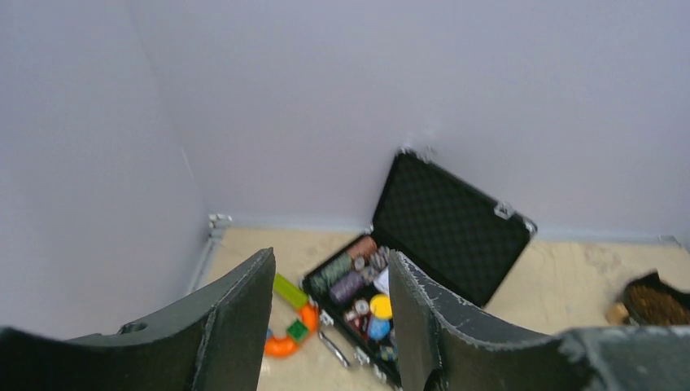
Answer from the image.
> Checking: how far is pixel (x=386, y=286) from my camera right now? Reply in plain English.
717 mm.
> Distance from camera: which is greater, pixel (x=341, y=121) or pixel (x=70, y=28)? Reply in plain English.
Pixel (x=341, y=121) is deeper.
> Estimate the camera's range to pixel (x=348, y=334). Reply in plain English.
Close to 640 mm.
> Pixel (x=428, y=177) is less than 300 mm from camera, true? Return a boolean.
False
> Pixel (x=450, y=69) is how far from pixel (x=175, y=47)? Reply in plain English.
Close to 482 mm.
